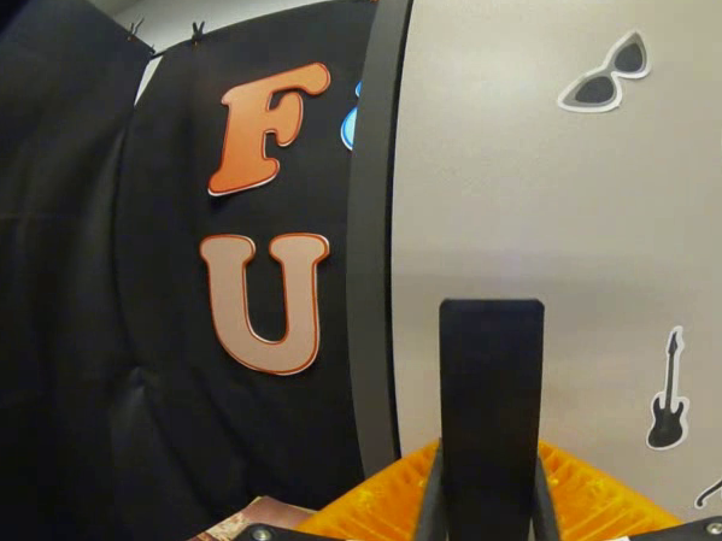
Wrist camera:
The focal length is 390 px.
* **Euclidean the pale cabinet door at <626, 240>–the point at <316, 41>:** 867 millimetres
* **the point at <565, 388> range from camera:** 129 millimetres
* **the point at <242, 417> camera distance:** 773 millimetres
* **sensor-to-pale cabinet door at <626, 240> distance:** 121 millimetres
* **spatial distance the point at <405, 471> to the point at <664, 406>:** 108 millimetres
